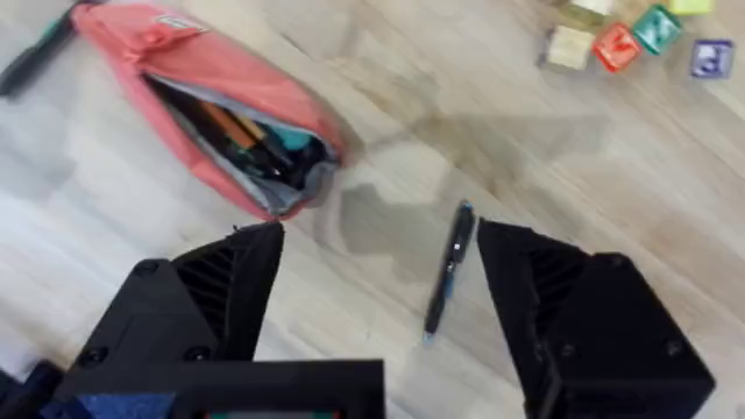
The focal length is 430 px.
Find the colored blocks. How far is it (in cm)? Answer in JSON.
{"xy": [617, 41], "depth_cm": 33.6}
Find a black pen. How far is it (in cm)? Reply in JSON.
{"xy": [451, 267], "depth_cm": 39.9}
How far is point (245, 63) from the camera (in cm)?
35.3
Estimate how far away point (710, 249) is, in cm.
38.9
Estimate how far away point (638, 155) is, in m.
0.38
